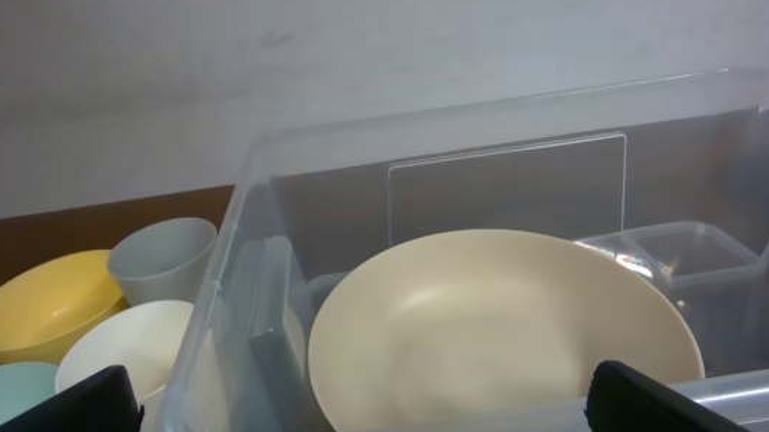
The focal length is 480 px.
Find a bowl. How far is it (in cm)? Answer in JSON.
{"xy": [472, 324], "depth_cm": 30.4}
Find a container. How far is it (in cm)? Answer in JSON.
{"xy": [631, 168], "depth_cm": 37.7}
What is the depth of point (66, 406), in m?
0.075
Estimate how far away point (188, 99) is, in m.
0.572
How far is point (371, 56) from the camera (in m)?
0.566
